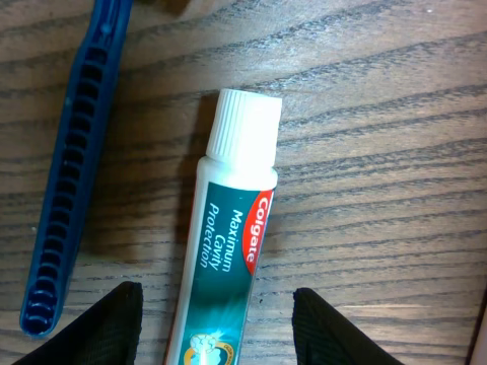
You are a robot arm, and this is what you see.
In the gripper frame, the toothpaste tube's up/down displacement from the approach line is 26 mm up.
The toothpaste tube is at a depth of 85 mm.
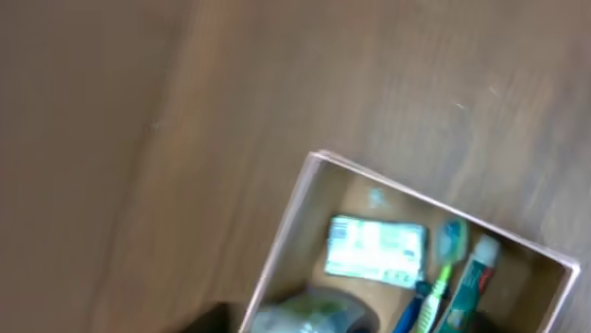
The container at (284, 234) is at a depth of 268 mm.
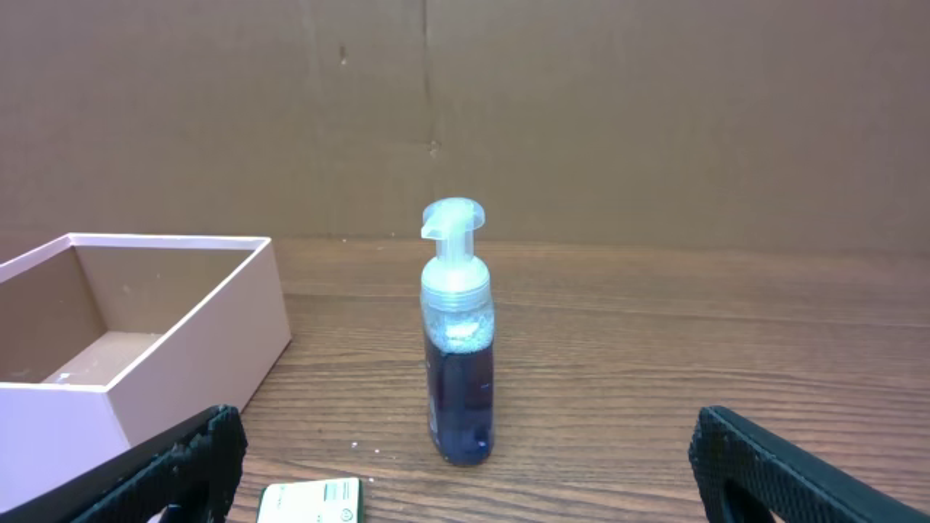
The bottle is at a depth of 267 mm.
